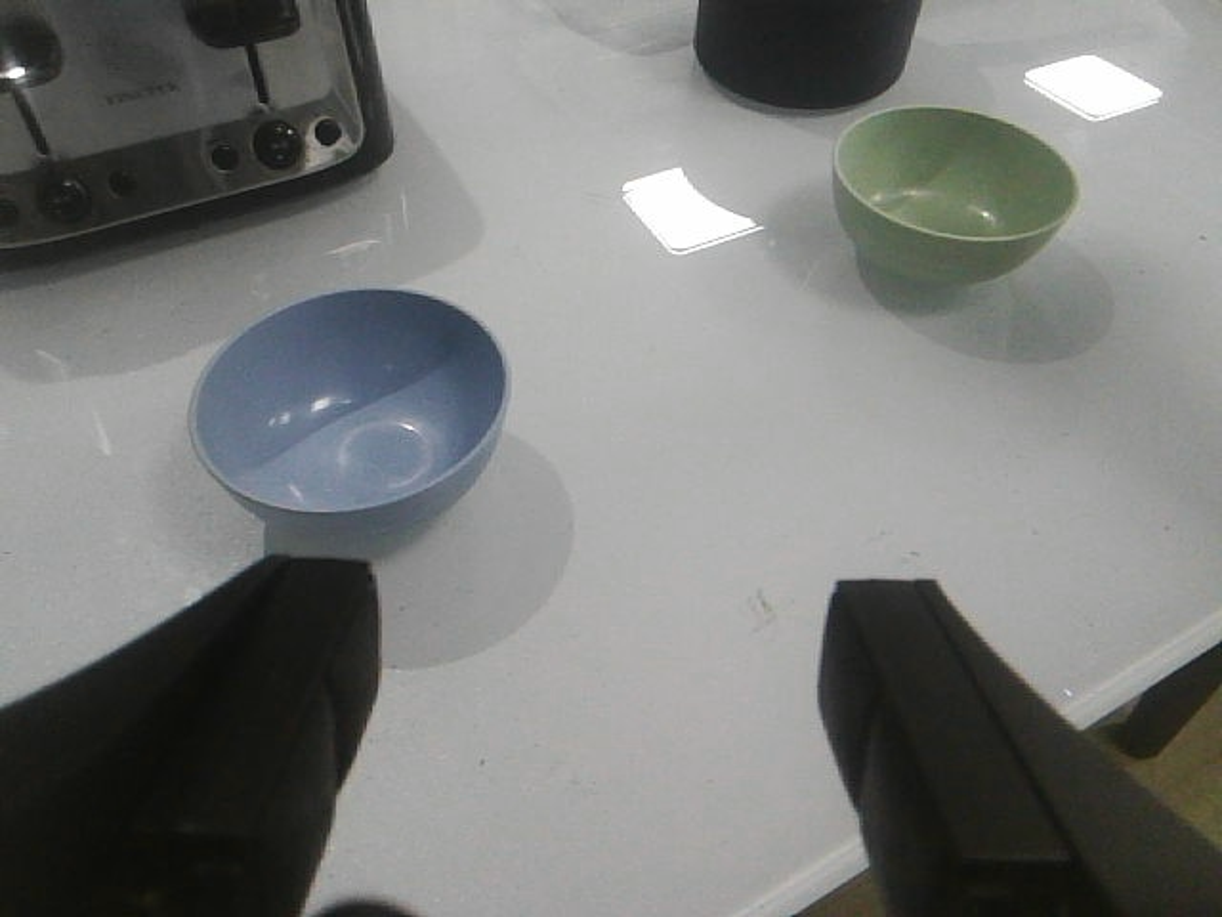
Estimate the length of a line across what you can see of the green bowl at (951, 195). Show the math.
Physical span ~ 12.7 cm
Edges: (835, 195), (1077, 195)
Span in the image = 1077 - 835 = 242 px
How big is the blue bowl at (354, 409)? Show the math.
Physical span ~ 12.8 cm
Edges: (191, 409), (505, 409)
Span in the image = 505 - 191 = 314 px
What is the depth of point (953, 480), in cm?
44.0
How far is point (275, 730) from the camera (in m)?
0.082
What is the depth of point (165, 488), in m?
0.430
